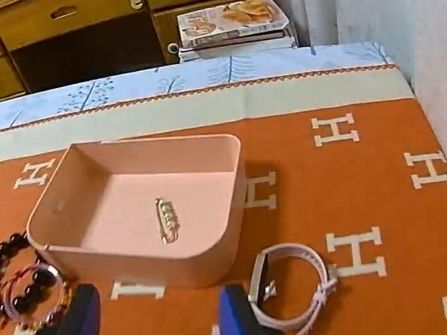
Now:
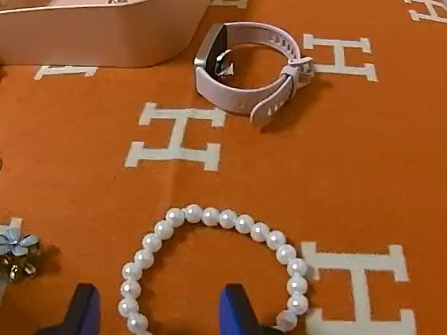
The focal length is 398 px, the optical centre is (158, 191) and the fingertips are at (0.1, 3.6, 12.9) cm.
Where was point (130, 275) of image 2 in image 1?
out of view
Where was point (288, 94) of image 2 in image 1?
[319, 313]
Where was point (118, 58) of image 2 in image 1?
[181, 282]
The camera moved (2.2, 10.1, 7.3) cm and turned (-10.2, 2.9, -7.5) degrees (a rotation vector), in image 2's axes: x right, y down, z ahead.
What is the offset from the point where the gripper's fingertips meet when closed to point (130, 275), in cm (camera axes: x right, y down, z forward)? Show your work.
Match in image 1: out of view, so can't triangulate
Depth by eye ≈ 15.5 cm
Right of the camera = (x - centre x) · depth / focal length = (130 - 158) · 15.5 / 398 = -1.1 cm
Down from the camera = (y - centre y) · depth / focal length = (275 - 191) · 15.5 / 398 = 3.3 cm
Offset = (right, down, depth) - fingertips = (-1.1, 3.3, 15.5) - (0.1, 3.6, 12.9) = (-1.2, -0.3, 2.6) cm
If I closed now, would that point be between the fingertips? no
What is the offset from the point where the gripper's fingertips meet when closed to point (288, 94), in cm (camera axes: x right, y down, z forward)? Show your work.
Match in image 1: (319, 313)
Lens distortion: too large to triangulate
Depth by eye ≈ 19.4 cm
Right of the camera ≈ 6.7 cm
Down from the camera ≈ -5.1 cm
Offset = (right, down, depth) - fingertips = (6.7, -5.1, 19.4) - (0.1, 3.6, 12.9) = (6.6, -8.7, 6.5) cm
If I closed now, would that point be between the fingertips? no
